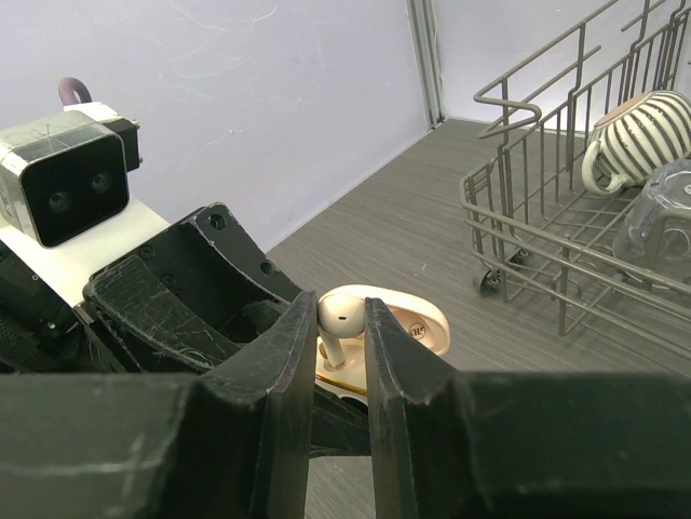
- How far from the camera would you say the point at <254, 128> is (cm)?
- 67.4cm
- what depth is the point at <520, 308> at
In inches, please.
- 18.2in
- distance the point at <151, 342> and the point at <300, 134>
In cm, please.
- 62.9cm
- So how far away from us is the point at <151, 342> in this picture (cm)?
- 15.3cm
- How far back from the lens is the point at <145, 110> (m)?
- 0.565m
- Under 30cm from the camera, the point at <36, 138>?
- yes
